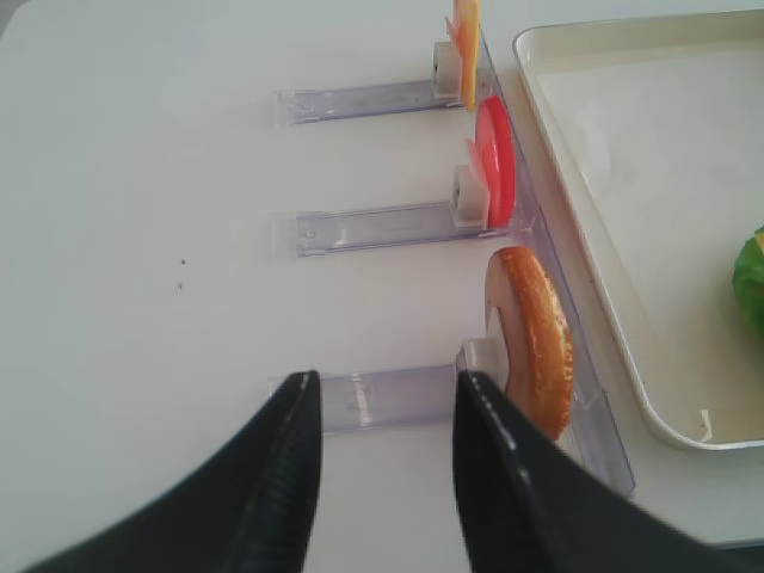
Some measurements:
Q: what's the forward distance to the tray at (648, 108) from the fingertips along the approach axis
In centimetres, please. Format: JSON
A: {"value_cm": 37.2}
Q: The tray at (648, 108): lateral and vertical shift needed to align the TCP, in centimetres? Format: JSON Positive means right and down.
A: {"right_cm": 21.2, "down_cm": -1.3}
